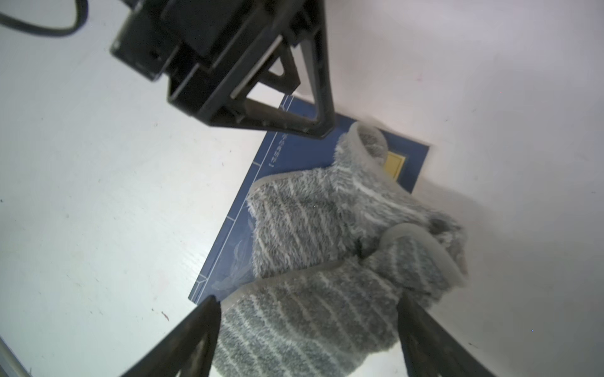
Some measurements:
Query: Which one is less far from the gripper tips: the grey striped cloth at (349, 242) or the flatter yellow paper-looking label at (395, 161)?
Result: The grey striped cloth
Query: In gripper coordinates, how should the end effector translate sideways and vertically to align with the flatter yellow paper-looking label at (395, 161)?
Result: 0.078 m to the right, 0.026 m up
